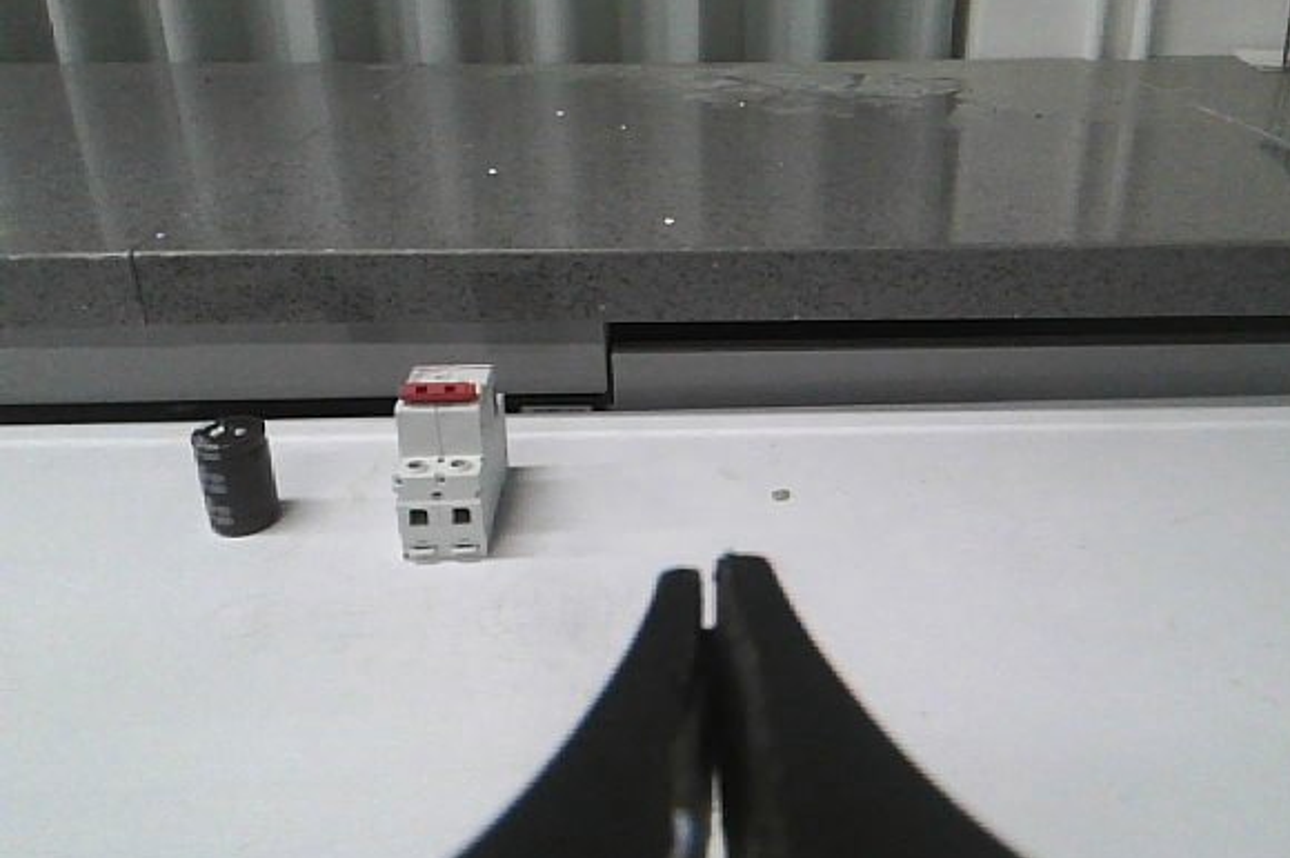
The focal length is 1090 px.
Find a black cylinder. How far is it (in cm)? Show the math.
Position in the image: (230, 450)
Endpoints: (224, 418), (249, 533)
Size in pixels = √((249 − 224)² + (533 − 418)²) = 118 px
True size ≈ 5.1 cm
Depth = focal length × true size / size in pixels = 1090 × 5.1 / 118 = 47.1 cm
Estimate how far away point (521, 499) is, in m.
0.505
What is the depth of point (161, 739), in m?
0.368
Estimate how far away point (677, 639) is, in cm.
9.5
